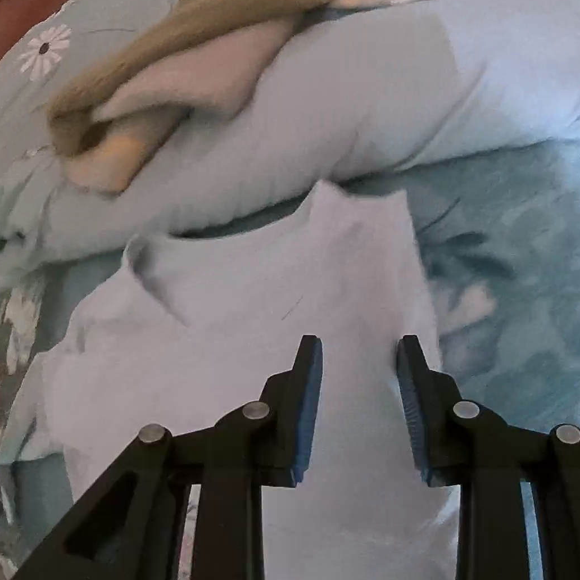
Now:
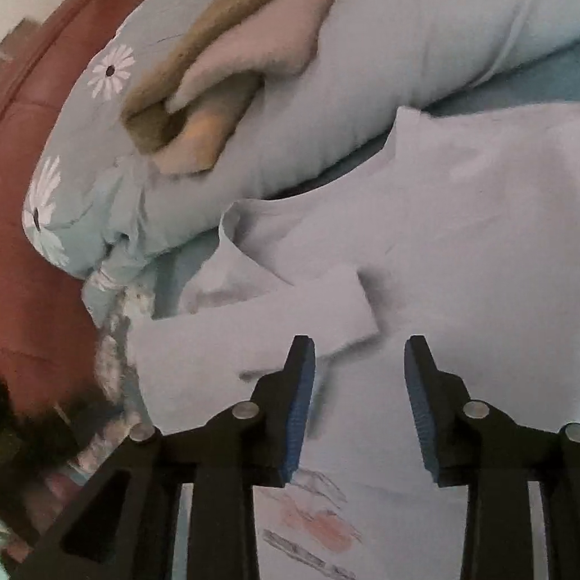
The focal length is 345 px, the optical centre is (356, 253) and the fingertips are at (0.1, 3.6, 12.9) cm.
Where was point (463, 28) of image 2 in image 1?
[398, 114]
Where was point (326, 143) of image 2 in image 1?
[242, 195]
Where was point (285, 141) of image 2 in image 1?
[202, 183]
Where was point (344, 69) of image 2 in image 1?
[275, 126]
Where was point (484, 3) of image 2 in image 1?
[425, 94]
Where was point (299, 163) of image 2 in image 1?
[212, 209]
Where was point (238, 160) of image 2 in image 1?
[151, 190]
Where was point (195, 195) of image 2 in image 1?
[101, 214]
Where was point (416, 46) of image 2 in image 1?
[349, 121]
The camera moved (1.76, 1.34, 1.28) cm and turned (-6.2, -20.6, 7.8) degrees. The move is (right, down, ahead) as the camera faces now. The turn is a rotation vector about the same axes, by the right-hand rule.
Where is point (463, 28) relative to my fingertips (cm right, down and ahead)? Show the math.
Match in image 1: (398, 114)
Lens distortion: too large to triangulate
Depth by eye ≈ 14.0 cm
Right of the camera ≈ 5.4 cm
Down from the camera ≈ -11.3 cm
From the fingertips = (right, down, depth) − fingertips = (5.4, -11.3, 14.0) − (0.1, 3.6, 12.9) = (5.3, -14.9, 1.1) cm
Would closing now pinch that exact spot? no
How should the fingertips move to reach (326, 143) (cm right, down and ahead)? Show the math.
Match in image 1: (242, 195)
Lens distortion: too large to triangulate
Depth by eye ≈ 21.1 cm
Right of the camera ≈ -1.9 cm
Down from the camera ≈ -7.0 cm
From the fingertips = (right, down, depth) − fingertips = (-1.9, -7.0, 21.1) − (0.1, 3.6, 12.9) = (-2.0, -10.6, 8.2) cm
Would closing now pinch that exact spot? no
